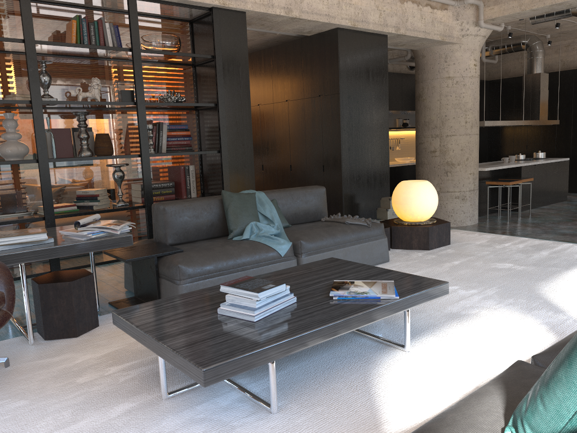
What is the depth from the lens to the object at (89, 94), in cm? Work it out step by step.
Opposite edges: (75, 90), (100, 90)
True span parallel to the image plane: about 25.4 cm
Span in pixels = 100 - 75 = 25 px
Focal length: about 500 px
Depth = focal length * true span / span in pixels = 500 * 25.4 / 25 = 508.0 cm
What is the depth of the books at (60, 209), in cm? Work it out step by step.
Opposite edges: (38, 211), (77, 207)
True span parallel to the image plane: about 37.4 cm
Span in pixels = sqrt((77 - 38)^2 + (211 - 207)^2) = 39 px
Depth = focal length * true span / span in pixels = 500 * 37.4 / 39 = 479.5 cm
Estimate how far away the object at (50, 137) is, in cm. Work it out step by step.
Opposite edges: (47, 116), (52, 158)
True span parallel to the image plane: about 39.9 cm
Span in pixels = sqrt((52 - 47)^2 + (158 - 116)^2) = 42 px
Depth = focal length * true span / span in pixels = 500 * 39.9 / 42 = 475.0 cm
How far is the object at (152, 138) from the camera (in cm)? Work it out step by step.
Opposite edges: (153, 123), (154, 153)
True span parallel to the image plane: about 31.4 cm
Span in pixels = sqrt((154 - 153)^2 + (153 - 123)^2) = 30 px
Depth = focal length * true span / span in pixels = 500 * 31.4 / 30 = 523.3 cm
